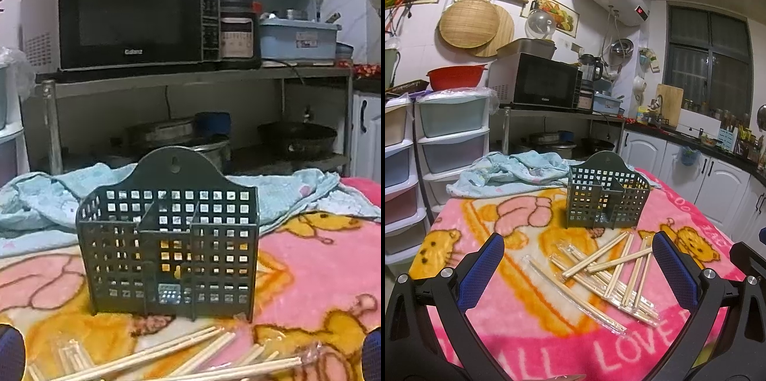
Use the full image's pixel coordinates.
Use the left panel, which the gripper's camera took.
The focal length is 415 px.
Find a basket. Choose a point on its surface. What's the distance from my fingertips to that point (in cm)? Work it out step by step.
Where the fingertips would meet: at (197, 330), depth ≈ 12.9 cm
Basket: at (168, 240), depth ≈ 38.9 cm
Forward = object depth - fingertip depth = 38.9 - 12.9 = 26.0 cm
Right of the fingertips ≈ -2.5 cm
Down from the fingertips ≈ -1.4 cm
Distance = √(forward² + right² + down²) = √(26.0² + (-2.5)² + (-1.4)²) = 26.2 cm
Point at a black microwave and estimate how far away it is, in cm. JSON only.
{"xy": [131, 17], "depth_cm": 90.7}
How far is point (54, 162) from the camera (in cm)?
88.0
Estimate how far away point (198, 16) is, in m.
1.004
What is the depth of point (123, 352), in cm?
37.0
